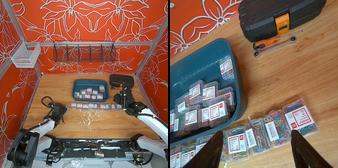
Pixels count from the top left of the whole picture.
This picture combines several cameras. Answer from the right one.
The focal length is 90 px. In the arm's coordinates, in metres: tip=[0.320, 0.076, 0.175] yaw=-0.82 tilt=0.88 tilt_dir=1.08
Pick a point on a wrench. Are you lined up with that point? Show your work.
Wrench: pixel (275, 47)
Going straight down, the gripper lands at: (279, 126)
Error right in the picture ≈ 0.002 m
Error up in the picture ≈ 0.215 m
Picture right, in the arm's axes = (cos(yaw), sin(yaw)) = (cos(-0.82), sin(-0.82)) = (0.682, -0.731)
Picture up, in the arm's axes = (-sin(yaw), cos(yaw)) = (0.731, 0.682)
Move = error right × picture right + error up × picture up = 0.002 × (0.682, -0.731) + 0.215 × (0.731, 0.682) = (0.159, 0.145) m
New position = tip + move = (0.320, 0.076) + (0.159, 0.145) = (0.479, 0.221) m
Length of the move = √(0.159² + 0.145²) = 0.215 m
Lined up (within 0.02 m)? 0.215 ≥ 0.02, so no
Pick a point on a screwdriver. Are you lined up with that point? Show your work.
Screwdriver: pixel (266, 42)
Going straight down, the gripper lands at: (279, 126)
Error right in the picture ≈ -0.024 m
Error up in the picture ≈ 0.228 m
Picture right, in the arm's axes = (cos(yaw), sin(yaw)) = (cos(-0.82), sin(-0.82)) = (0.682, -0.731)
Picture up, in the arm's axes = (-sin(yaw), cos(yaw)) = (0.731, 0.682)
Move = error right × picture right + error up × picture up = -0.024 × (0.682, -0.731) + 0.228 × (0.731, 0.682) = (0.150, 0.173) m
New position = tip + move = (0.320, 0.076) + (0.150, 0.173) = (0.470, 0.249) m
Length of the move = √(0.150² + 0.173²) = 0.229 m
Lined up (within 0.02 m)? 0.229 ≥ 0.02, so no
